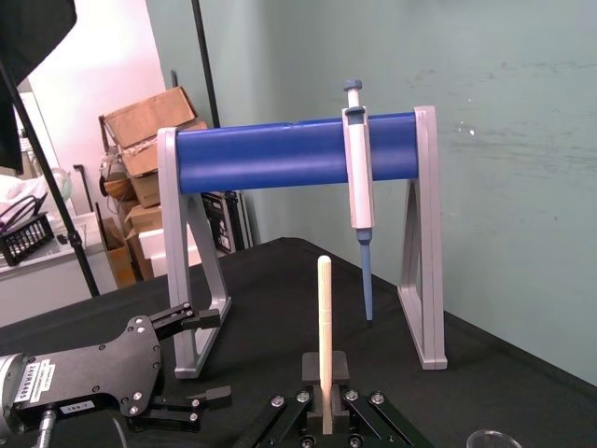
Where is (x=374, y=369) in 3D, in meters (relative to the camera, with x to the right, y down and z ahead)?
(0.082, 0.158, 0.415)

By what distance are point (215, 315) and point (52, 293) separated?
942mm

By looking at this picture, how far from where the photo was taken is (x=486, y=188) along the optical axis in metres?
0.70

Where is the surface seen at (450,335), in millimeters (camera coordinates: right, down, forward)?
(185, 132, 457)

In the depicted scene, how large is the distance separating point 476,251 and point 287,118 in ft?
2.43

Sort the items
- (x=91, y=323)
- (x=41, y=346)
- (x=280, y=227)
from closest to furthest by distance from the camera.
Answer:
(x=41, y=346) < (x=91, y=323) < (x=280, y=227)

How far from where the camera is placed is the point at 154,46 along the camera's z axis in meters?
2.26

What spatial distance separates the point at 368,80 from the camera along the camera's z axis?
0.87 metres

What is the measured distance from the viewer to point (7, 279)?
3.177ft

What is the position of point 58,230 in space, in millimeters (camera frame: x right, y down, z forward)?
(-770, 0, 1150)

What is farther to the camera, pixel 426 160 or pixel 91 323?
pixel 91 323

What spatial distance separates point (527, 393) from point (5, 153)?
3.946 feet

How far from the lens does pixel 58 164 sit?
2142mm

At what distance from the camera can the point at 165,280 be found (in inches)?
25.93

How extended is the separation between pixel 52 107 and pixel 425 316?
243.4 centimetres

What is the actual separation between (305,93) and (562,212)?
0.75 meters

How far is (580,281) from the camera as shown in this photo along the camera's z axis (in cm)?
60.4

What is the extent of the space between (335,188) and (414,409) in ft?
2.64

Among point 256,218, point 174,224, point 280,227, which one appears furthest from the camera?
point 256,218

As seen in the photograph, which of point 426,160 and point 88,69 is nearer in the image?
point 426,160

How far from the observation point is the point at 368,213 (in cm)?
36.3

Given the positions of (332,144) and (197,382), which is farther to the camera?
(197,382)

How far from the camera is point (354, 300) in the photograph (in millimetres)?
553
